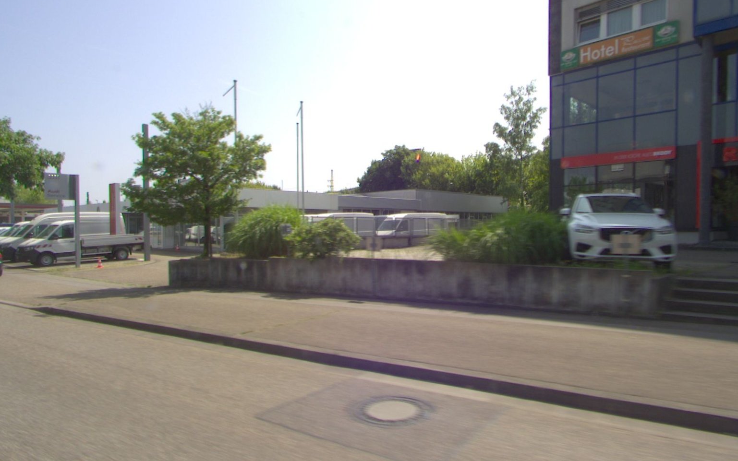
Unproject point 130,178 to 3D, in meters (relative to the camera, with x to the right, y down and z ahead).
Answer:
(-6.68, -1.40, 13.54)

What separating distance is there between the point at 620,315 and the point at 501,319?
78.1 inches

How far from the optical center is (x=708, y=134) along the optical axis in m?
15.7

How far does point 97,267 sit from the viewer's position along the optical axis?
935 inches

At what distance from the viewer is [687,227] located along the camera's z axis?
17306 mm

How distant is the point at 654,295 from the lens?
748 centimetres

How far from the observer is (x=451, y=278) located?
31.3ft

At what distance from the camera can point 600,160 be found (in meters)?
19.5

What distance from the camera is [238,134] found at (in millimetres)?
17733

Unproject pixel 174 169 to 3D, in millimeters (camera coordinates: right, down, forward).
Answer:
(-5589, -1697, 13833)

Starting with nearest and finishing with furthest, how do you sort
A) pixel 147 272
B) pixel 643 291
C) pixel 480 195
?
pixel 643 291 → pixel 147 272 → pixel 480 195

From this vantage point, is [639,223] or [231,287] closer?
[639,223]

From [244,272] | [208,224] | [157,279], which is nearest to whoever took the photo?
[244,272]

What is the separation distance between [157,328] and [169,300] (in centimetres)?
315

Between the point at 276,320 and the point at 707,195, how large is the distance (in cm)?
1559

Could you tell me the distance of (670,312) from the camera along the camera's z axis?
24.2 ft

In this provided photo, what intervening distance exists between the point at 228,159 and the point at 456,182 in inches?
2356

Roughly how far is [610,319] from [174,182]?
14.2 m

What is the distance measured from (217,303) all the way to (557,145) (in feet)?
55.5

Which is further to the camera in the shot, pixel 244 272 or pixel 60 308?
pixel 244 272

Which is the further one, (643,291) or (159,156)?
(159,156)

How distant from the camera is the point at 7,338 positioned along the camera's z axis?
7437mm

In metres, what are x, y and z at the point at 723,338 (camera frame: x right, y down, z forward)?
(4.74, 1.39, 6.09)
